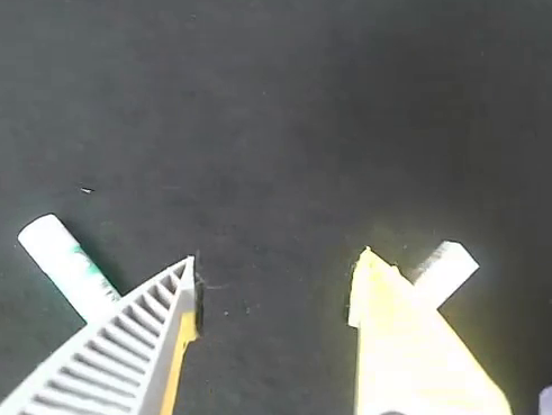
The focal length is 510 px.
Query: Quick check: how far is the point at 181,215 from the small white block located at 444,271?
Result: Straight-line distance, the point at 181,215 to the small white block located at 444,271: 13.8cm.
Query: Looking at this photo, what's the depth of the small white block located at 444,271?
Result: The small white block located at 444,271 has a depth from the camera of 26.4cm.
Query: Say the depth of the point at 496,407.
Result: The range from the camera to the point at 496,407 is 8.0cm.
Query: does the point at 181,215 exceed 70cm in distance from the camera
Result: no
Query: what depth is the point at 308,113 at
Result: The point at 308,113 is at a depth of 27.0cm.
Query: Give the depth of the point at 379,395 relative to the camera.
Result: The picture puts the point at 379,395 at a depth of 8.3cm.
